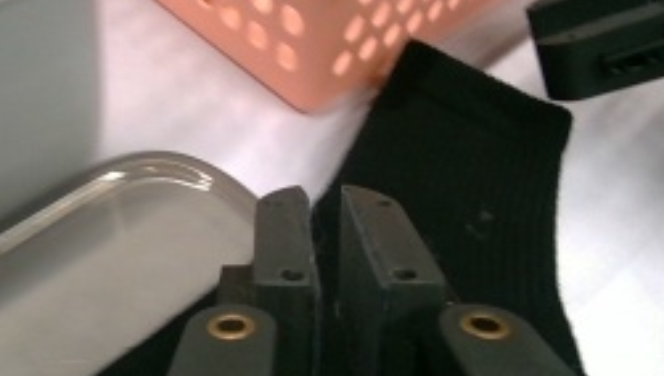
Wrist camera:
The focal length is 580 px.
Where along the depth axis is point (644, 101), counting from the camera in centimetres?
27.4 cm.

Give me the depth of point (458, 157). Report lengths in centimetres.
21.4 cm.

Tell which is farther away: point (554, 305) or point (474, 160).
Point (474, 160).

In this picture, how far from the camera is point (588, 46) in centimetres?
19.8 cm.

